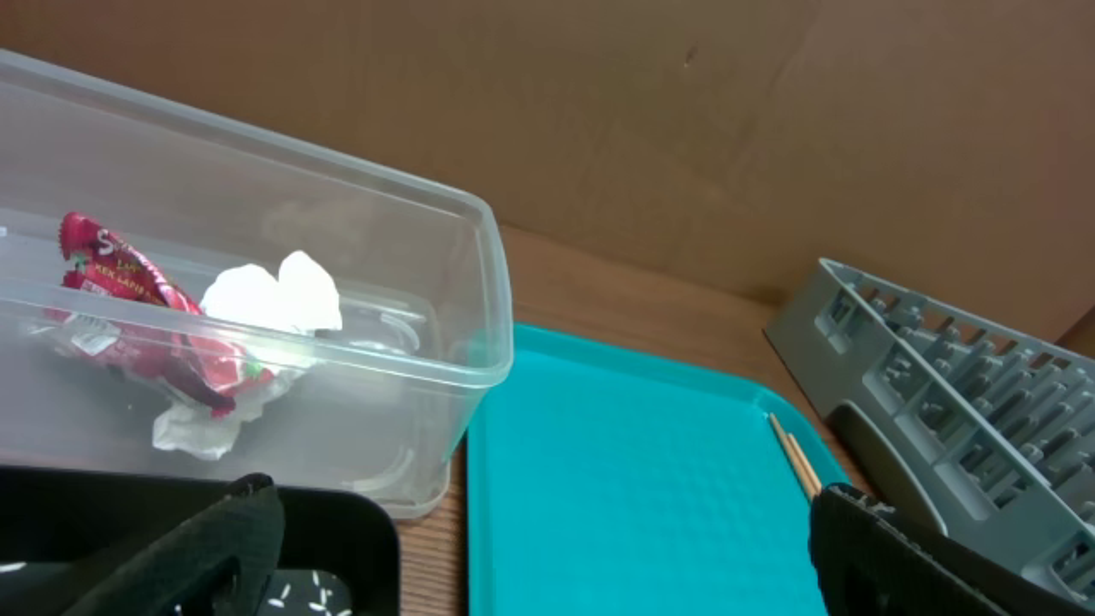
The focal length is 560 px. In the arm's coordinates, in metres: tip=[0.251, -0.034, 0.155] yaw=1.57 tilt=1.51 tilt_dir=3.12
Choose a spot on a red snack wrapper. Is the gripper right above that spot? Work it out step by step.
Red snack wrapper: pixel (199, 365)
Where the gripper would land: below the image
Gap right in the image ≈ -0.102 m
Gap up in the image ≈ 0.098 m
Image right, in the arm's axes = (cos(yaw), sin(yaw)) = (cos(1.57), sin(1.57)) = (0.001, 1.000)
Image up, in the arm's axes = (-sin(yaw), cos(yaw)) = (-1.000, 0.001)
Move = gap right × image right + gap up × image up = -0.102 × (0.001, 1.000) + 0.098 × (-1.000, 0.001) = (-0.098, -0.102) m
Target = tip + move = (0.251, -0.034) + (-0.098, -0.102) = (0.153, -0.136) m
Distance to move = √((-0.098)² + (-0.102)²) = 0.141 m
Lined up (within 0.02 m)? 0.141 ≥ 0.02, so no
